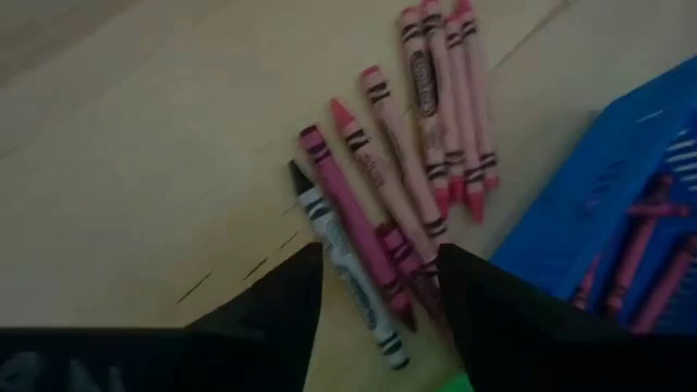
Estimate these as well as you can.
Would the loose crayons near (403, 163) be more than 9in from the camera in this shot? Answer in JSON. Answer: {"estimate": false}
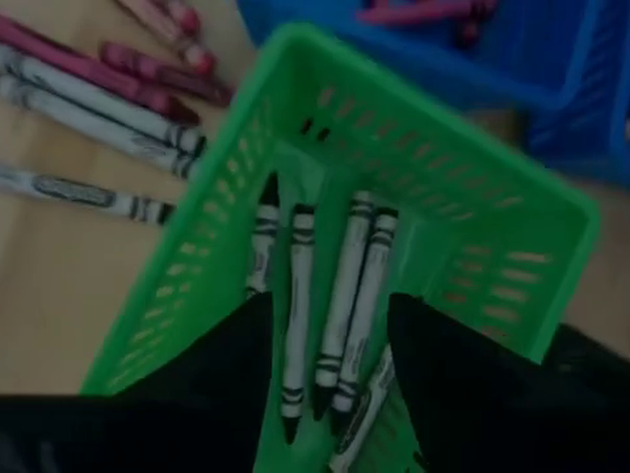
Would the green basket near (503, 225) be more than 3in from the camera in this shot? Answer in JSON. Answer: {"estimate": true}
